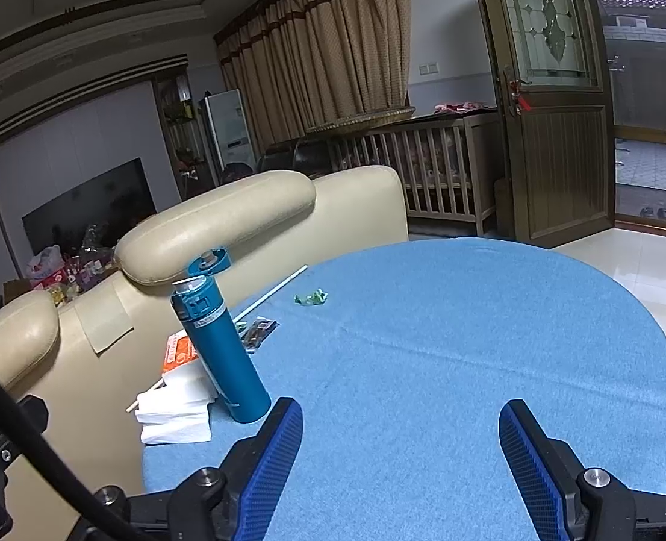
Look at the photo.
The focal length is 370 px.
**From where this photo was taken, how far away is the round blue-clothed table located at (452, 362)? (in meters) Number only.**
0.49

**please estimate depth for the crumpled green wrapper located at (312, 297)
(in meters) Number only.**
0.77

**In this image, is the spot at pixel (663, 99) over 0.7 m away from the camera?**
Yes.

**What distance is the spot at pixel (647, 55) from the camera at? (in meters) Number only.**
1.52

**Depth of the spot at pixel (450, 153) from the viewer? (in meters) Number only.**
2.13

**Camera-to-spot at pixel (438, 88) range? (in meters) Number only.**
2.66

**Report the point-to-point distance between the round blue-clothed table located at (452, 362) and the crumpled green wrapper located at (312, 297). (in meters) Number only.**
0.35

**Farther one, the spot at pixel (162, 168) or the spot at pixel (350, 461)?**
spot at pixel (162, 168)

